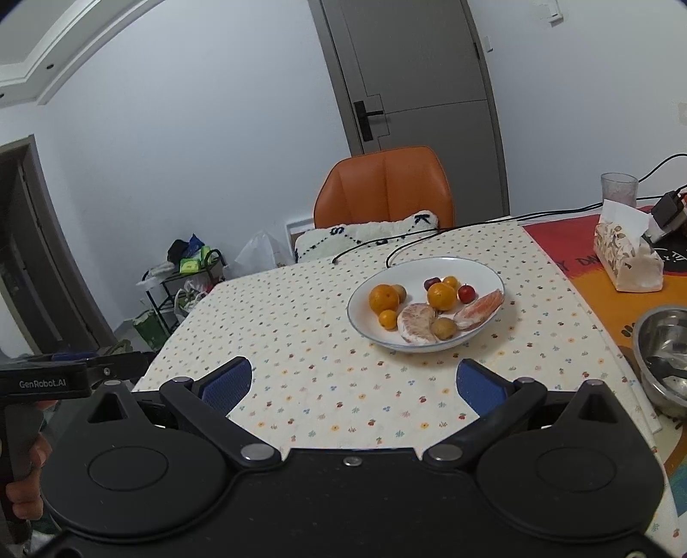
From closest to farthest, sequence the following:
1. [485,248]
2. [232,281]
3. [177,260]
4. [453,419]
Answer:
[453,419], [485,248], [232,281], [177,260]

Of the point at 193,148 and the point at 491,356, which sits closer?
the point at 491,356

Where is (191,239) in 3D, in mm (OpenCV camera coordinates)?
(-1052, -287, 1889)

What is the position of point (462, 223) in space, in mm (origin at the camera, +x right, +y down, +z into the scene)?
(664, -363, 1844)

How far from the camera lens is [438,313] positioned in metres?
0.409

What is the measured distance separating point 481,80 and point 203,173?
175.1 cm

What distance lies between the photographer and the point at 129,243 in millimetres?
2017

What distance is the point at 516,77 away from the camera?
112.2 centimetres

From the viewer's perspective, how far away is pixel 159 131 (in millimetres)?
1640

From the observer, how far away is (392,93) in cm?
152.0

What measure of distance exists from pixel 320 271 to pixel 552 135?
3.674ft

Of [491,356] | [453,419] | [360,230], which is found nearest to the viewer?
[453,419]

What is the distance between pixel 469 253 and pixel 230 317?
45.0 centimetres

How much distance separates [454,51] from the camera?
1368mm

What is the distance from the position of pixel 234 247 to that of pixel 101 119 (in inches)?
58.73

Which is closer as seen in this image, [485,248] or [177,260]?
[485,248]

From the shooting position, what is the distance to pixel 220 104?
157.6 cm

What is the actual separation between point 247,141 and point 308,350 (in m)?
1.668

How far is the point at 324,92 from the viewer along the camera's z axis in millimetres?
1545

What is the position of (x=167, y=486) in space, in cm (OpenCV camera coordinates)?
(-3.2, 3.5, 4.0)

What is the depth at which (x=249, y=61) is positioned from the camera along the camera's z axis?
145.2cm

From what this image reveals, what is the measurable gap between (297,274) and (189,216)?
1651mm

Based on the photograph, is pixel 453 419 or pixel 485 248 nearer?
pixel 453 419
